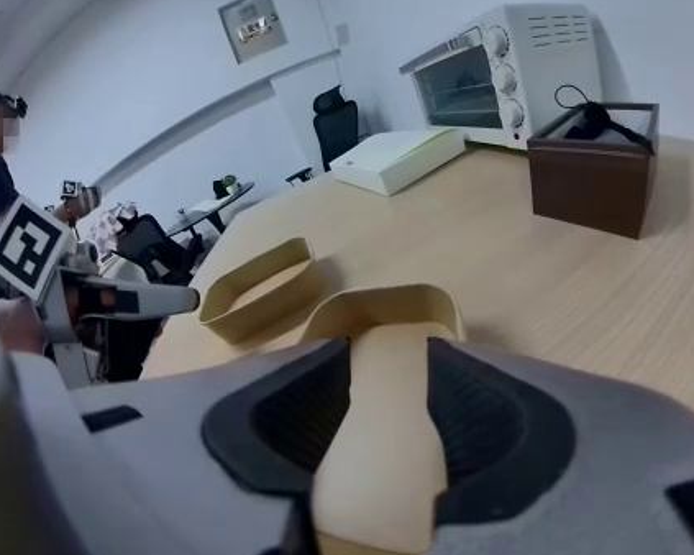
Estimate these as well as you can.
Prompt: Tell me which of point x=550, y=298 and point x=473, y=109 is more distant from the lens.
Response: point x=473, y=109

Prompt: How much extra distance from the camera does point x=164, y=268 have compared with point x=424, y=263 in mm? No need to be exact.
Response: 1665

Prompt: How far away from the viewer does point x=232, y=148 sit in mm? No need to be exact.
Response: 2055

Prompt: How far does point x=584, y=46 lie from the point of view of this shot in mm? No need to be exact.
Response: 198

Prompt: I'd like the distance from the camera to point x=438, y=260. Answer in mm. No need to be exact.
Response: 275

